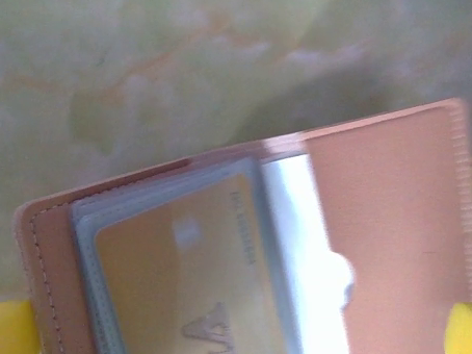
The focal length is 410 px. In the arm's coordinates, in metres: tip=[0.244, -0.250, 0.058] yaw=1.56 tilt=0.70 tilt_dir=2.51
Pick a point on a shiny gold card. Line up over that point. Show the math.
Shiny gold card: pixel (185, 304)
Where the gripper would land: (217, 282)
Gap right in the picture ~ -0.009 m
Gap up in the picture ~ -0.005 m
Picture right, in the arm's axes = (cos(yaw), sin(yaw)) = (cos(1.56), sin(1.56)) = (0.011, 1.000)
Picture up, in the arm's axes = (-sin(yaw), cos(yaw)) = (-1.000, 0.011)
Move = gap right * picture right + gap up * picture up = -0.009 * (0.011, 1.000) + (-0.005) * (-1.000, 0.011) = (0.005, -0.009) m
Goal = tip + move = (0.244, -0.250) + (0.005, -0.009) = (0.249, -0.259) m
Distance to move = sqrt(0.005**2 + (-0.009)**2) = 0.010 m
Already lined up (within 0.02 m)? 0.010 < 0.02, so yes
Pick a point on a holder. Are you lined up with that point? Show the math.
Holder: pixel (393, 231)
Where the gripper would land: (217, 282)
Gap right in the picture ~ 0.051 m
Gap up in the picture ~ 0.013 m
Picture right, in the arm's axes = (cos(yaw), sin(yaw)) = (cos(1.56), sin(1.56)) = (0.011, 1.000)
Picture up, in the arm's axes = (-sin(yaw), cos(yaw)) = (-1.000, 0.011)
Move = gap right * picture right + gap up * picture up = 0.051 * (0.011, 1.000) + 0.013 * (-1.000, 0.011) = (-0.012, 0.051) m
Goal = tip + move = (0.244, -0.250) + (-0.012, 0.051) = (0.232, -0.199) m
Distance to move = sqrt((-0.012)**2 + 0.051**2) = 0.052 m
Lined up (within 0.02 m)? 0.052 >= 0.02, so no
